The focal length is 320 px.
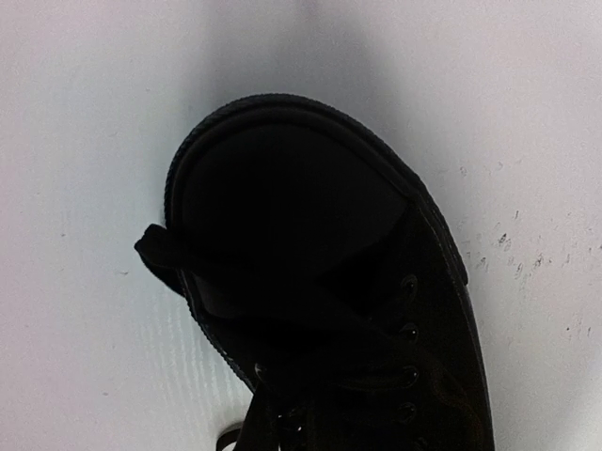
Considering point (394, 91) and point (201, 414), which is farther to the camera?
point (201, 414)

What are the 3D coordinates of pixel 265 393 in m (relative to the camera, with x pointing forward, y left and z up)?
(0.079, 0.008, -0.045)

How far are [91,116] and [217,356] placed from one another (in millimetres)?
125

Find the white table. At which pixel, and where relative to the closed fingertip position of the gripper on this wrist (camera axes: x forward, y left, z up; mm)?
[86,141], offset (32, 99, 91)

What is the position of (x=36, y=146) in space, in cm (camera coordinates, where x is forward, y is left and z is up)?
(12.8, 13.4, 4.1)

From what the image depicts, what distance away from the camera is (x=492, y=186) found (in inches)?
4.69

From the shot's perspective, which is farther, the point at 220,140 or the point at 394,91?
the point at 394,91

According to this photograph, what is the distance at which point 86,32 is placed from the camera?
0.392ft

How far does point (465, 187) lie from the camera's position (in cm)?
12.0

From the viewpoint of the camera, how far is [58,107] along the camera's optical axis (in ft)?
0.409

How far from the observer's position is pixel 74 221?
13.1 centimetres

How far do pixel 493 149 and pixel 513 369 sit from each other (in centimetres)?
11.0

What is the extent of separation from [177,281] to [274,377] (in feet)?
0.205

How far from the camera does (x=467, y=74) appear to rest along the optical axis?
11.4cm

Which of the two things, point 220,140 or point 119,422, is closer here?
point 220,140

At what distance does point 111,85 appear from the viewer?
0.122 meters

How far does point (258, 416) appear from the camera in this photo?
7.0 cm

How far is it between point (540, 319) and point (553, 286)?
1.8cm
